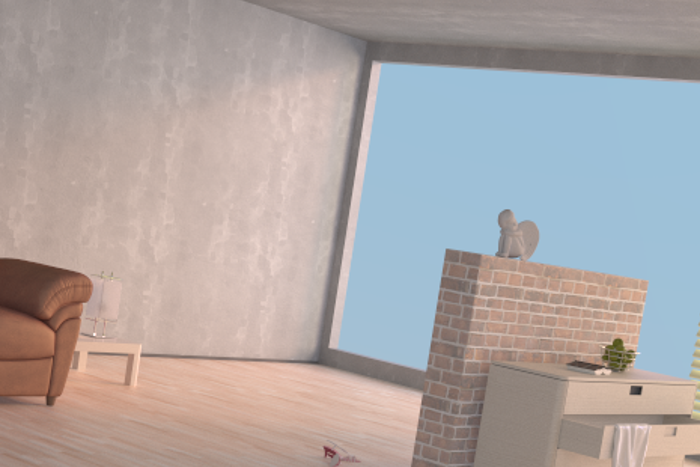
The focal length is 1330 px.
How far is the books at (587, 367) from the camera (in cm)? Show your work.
Opposite edges: (567, 364), (612, 371)
Physical size ≈ 20.2 cm
Apparent size = √((612 − 567)² + (371 − 364)²) = 46 px
Distance from the camera = focal length × physical size ÷ apparent size = 1330 × 20.2 ÷ 46 = 584.0 cm
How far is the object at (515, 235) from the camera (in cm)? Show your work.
Opposite edges: (508, 208), (508, 258)
Physical size ≈ 22.3 cm
Apparent size = 258 − 208 = 50 px
Distance from the camera = focal length × physical size ÷ apparent size = 1330 × 22.3 ÷ 50 = 593.2 cm
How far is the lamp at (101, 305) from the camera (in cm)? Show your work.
Opposite edges: (104, 274), (97, 336)
Physical size ≈ 35.0 cm
Apparent size = √((104 − 97)² + (336 − 274)²) = 62 px
Distance from the camera = focal length × physical size ÷ apparent size = 1330 × 35.0 ÷ 62 = 750.8 cm
